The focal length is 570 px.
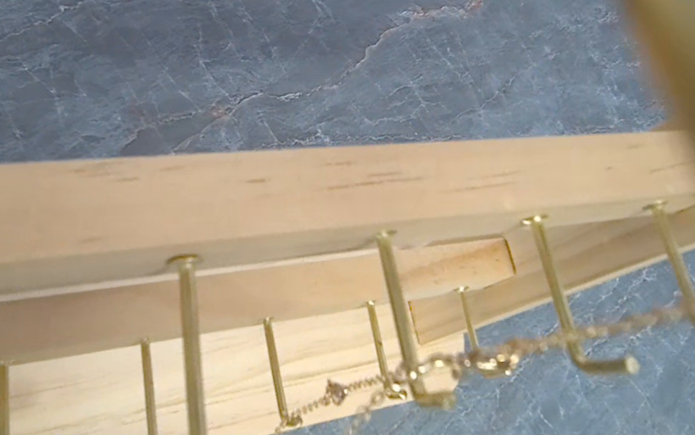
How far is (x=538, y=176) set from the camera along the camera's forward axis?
133 mm

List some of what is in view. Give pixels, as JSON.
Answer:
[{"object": "thin gold necklace", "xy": [480, 361]}]

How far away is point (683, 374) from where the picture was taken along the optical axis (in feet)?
1.230

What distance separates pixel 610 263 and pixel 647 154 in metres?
0.047

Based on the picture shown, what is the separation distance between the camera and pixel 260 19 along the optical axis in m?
0.337

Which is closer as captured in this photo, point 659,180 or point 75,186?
point 75,186

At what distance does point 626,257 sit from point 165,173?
0.143 meters

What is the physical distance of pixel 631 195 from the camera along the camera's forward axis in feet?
0.466

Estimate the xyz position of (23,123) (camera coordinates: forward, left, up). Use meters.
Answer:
(0.265, 0.158, 0.043)

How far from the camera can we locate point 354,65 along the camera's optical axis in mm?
353

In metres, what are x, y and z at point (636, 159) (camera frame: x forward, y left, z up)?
(0.146, -0.071, 0.014)

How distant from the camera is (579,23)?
0.450 metres

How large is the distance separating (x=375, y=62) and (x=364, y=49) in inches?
0.42

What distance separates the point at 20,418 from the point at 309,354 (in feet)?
0.356

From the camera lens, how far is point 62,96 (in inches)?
10.85

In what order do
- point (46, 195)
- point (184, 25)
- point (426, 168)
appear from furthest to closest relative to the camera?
point (184, 25)
point (426, 168)
point (46, 195)

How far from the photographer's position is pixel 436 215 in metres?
0.120

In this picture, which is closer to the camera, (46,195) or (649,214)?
(46,195)
